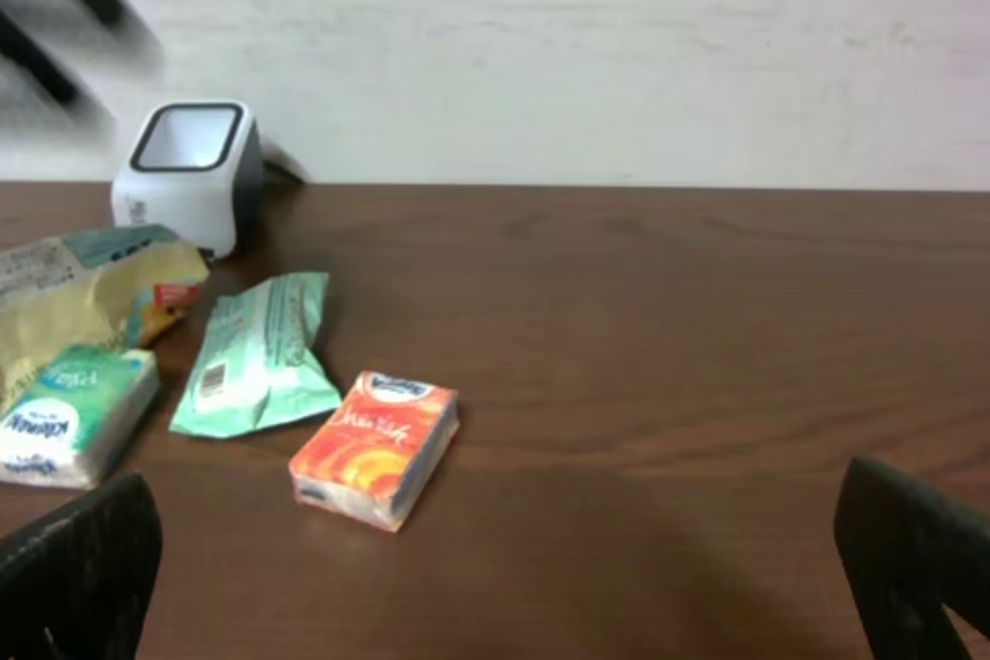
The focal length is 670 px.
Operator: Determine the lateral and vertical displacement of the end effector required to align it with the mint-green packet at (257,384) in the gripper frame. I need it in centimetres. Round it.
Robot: Left: 11cm; down: 11cm
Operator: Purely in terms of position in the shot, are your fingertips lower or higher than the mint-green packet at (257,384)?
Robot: Lower
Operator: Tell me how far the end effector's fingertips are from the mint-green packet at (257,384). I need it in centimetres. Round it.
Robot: 26cm
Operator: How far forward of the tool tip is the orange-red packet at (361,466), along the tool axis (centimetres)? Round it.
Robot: 15cm
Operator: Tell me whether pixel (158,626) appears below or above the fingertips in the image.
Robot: Below
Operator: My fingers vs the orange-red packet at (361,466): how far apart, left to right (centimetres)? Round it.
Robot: Left: 5cm
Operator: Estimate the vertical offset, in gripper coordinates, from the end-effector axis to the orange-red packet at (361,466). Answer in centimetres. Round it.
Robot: Down: 12cm
